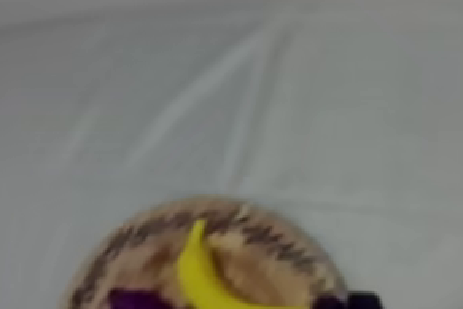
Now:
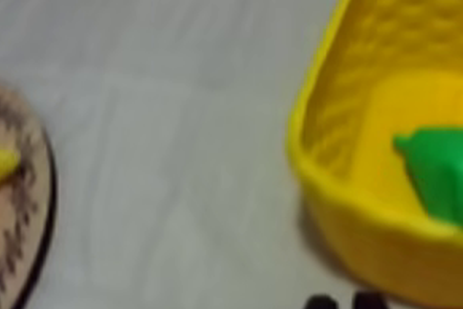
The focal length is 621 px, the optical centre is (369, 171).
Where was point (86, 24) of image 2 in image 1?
[345, 137]
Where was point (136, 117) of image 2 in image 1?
[420, 249]
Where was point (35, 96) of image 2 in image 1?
[313, 227]
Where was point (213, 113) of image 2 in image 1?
out of view
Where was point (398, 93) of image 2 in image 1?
out of view
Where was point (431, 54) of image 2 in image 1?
out of view
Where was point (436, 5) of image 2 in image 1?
out of view
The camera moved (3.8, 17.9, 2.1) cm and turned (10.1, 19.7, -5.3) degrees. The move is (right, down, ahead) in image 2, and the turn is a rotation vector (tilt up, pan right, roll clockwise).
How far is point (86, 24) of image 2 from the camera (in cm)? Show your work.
In image 1: (345, 137)
Lens distortion: too large to triangulate
Depth ≈ 48.0 cm
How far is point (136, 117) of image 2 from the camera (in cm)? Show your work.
In image 1: (420, 249)
Lens distortion: too large to triangulate
Depth ≈ 42.7 cm
